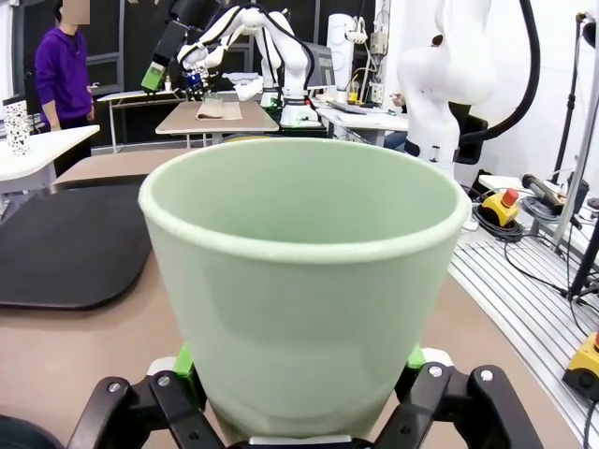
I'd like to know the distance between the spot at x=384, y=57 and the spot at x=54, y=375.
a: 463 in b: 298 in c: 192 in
c

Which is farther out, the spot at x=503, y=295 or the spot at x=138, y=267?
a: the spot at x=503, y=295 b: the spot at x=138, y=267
a

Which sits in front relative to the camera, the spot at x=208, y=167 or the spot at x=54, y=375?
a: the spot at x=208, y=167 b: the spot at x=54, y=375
a

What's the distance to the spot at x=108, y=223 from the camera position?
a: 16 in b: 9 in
a

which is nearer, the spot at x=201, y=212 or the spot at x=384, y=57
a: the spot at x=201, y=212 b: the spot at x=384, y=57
a

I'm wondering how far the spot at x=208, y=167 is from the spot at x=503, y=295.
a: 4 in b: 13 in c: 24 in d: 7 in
c

